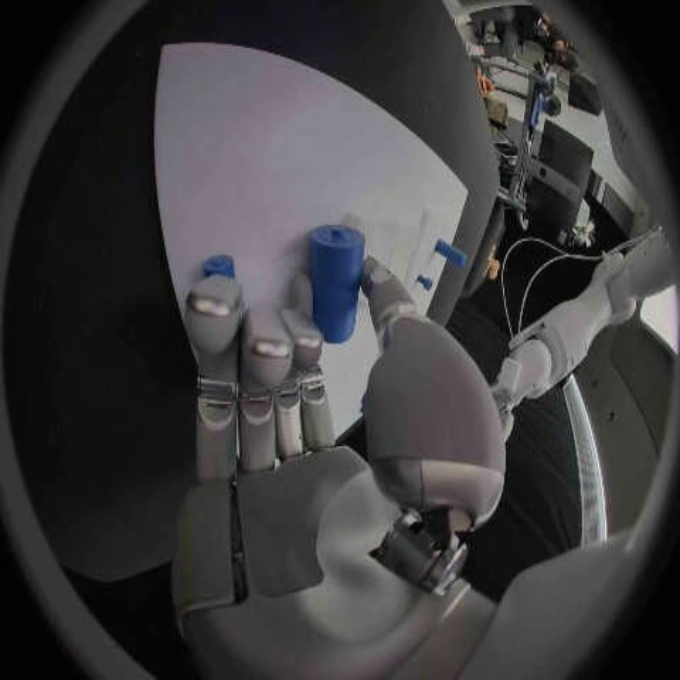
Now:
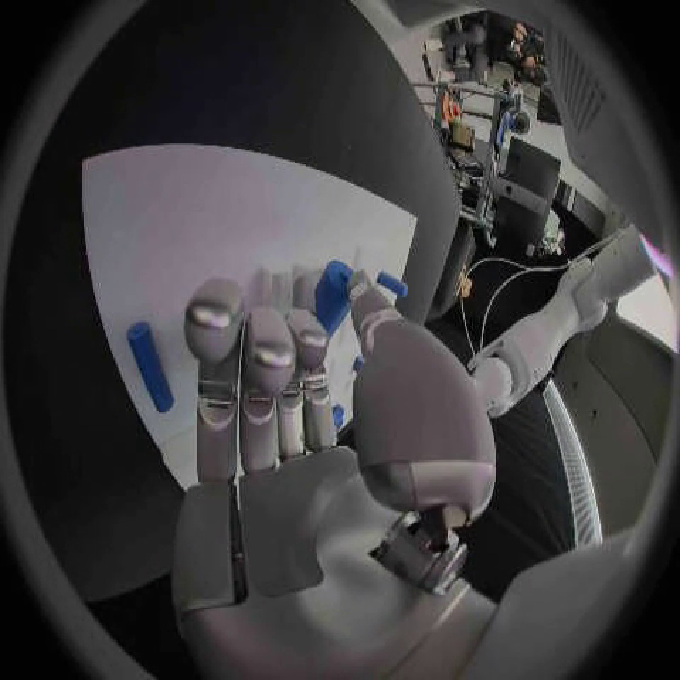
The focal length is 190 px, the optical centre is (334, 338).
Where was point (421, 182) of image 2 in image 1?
[472, 153]
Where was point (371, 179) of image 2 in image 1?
[437, 143]
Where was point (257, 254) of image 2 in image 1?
[344, 195]
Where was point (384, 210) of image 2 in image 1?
[445, 176]
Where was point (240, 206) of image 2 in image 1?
[334, 139]
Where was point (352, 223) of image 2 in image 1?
[422, 182]
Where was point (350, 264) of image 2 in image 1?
[417, 224]
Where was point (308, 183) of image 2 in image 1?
[392, 133]
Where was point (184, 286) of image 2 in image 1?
[268, 216]
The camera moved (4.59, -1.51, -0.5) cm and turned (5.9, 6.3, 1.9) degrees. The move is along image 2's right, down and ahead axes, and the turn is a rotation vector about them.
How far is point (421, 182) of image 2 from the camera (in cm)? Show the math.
Same point in image 1: (472, 153)
Lens distortion: too large to triangulate
Depth by eye ≈ 24.5 cm
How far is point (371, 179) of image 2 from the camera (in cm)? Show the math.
Same point in image 1: (437, 143)
Lens distortion: too large to triangulate
Depth by eye ≈ 17.1 cm
